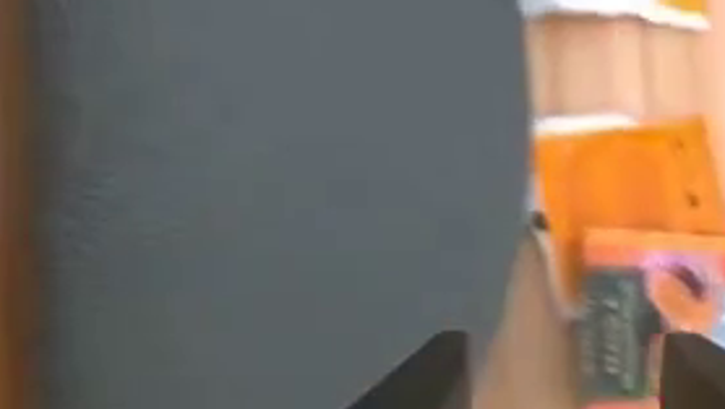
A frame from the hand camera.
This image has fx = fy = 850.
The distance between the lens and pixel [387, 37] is 269 millimeters.
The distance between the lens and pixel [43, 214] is 244 millimeters.
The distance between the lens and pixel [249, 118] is 258 millimeters.
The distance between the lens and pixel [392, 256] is 261 millimeters.
